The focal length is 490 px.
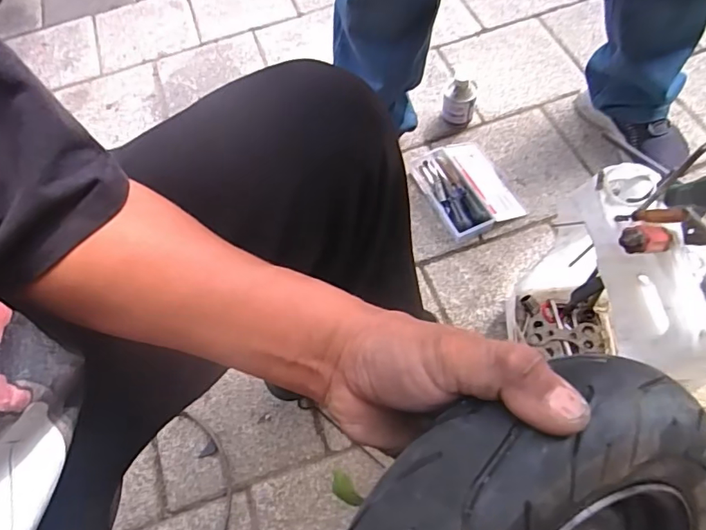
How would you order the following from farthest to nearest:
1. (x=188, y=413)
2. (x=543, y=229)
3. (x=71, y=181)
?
1. (x=543, y=229)
2. (x=188, y=413)
3. (x=71, y=181)

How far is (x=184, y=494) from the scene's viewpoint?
726mm

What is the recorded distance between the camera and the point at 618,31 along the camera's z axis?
30.06 inches

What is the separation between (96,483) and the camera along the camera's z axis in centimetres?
39.1

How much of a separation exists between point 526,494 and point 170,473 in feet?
2.243

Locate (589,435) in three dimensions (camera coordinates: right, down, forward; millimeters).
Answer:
(101, 73, 211)

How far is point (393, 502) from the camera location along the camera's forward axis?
211mm

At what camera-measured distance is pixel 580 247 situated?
0.659m

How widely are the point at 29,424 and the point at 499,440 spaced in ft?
0.842

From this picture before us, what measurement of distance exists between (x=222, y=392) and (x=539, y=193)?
66.3cm

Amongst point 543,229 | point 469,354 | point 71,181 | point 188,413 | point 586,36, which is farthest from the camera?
point 586,36

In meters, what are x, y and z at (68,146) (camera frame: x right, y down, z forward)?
(-0.157, -0.065, 0.271)

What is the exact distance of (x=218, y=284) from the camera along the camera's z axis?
0.282 meters

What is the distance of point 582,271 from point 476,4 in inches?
31.62

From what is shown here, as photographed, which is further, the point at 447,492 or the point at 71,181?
the point at 71,181

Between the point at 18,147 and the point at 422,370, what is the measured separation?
0.777 ft

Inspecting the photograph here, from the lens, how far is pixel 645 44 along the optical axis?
2.513ft

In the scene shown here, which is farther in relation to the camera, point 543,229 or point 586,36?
point 586,36

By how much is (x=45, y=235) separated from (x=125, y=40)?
3.801 ft

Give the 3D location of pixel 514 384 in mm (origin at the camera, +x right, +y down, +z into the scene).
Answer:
(68, 51, 207)

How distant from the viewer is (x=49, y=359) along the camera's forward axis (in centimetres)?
27.3

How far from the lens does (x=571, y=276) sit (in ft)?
2.200

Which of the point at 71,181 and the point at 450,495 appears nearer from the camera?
the point at 450,495
